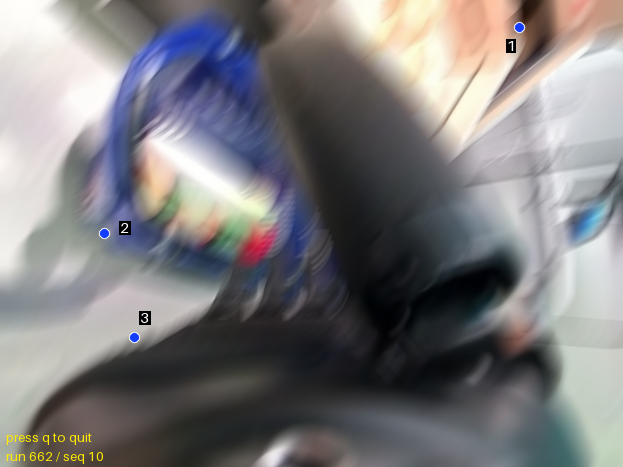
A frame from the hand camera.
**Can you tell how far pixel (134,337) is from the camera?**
Approx. 583 millimeters

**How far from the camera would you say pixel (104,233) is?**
Approx. 552 millimeters

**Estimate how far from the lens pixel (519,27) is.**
Approx. 616 millimeters

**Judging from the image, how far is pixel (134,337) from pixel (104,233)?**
Approx. 212 millimeters

